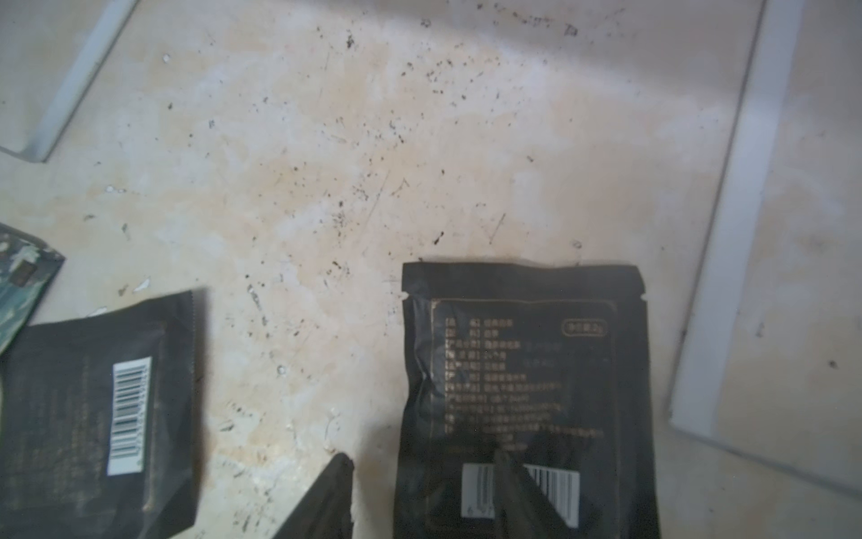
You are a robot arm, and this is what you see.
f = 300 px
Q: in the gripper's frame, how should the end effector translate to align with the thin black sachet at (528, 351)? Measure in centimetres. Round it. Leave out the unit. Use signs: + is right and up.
[+3, +3]
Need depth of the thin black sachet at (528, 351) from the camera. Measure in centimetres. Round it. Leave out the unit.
10
